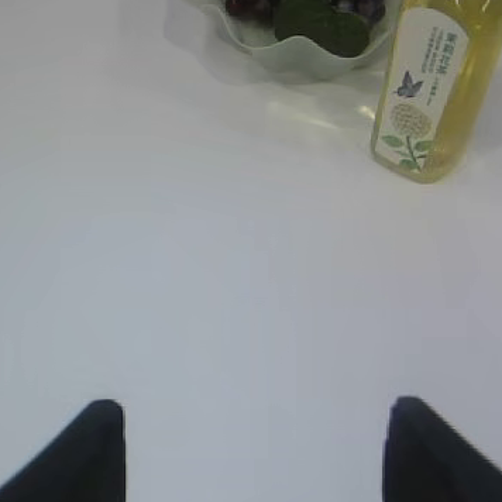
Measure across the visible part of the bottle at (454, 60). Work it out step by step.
True span ≈ 5.9 cm
Edge pixels: (396, 39), (491, 74)
Span in pixels = √((491 - 396)² + (74 - 39)²) = 101 px
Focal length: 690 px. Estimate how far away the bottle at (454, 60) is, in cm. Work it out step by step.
Depth = focal length · true span / span in pixels = 690 · 5.9 / 101 = 40.3 cm
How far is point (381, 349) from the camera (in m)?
0.388
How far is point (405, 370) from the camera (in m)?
0.381
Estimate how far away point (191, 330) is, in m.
0.390
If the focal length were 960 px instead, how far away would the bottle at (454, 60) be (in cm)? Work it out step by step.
Depth = focal length · true span / span in pixels = 960 · 5.9 / 101 = 56.1 cm
